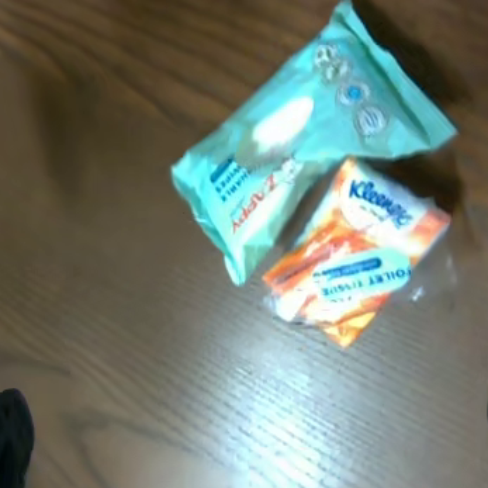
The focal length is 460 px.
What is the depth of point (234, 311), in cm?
25.8
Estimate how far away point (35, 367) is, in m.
0.318
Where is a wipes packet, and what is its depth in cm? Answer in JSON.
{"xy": [339, 107], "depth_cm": 18.6}
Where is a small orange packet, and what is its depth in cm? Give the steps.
Pixel: (377, 227)
Endpoints: (306, 323), (401, 186)
Apparent size = √((401 − 306)² + (323 − 186)²) = 167 px
Actual size ≈ 7.4 cm
Depth = focal length × actual size / apparent size = 460 × 7.4 / 167 = 20.4 cm
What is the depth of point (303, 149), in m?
0.189
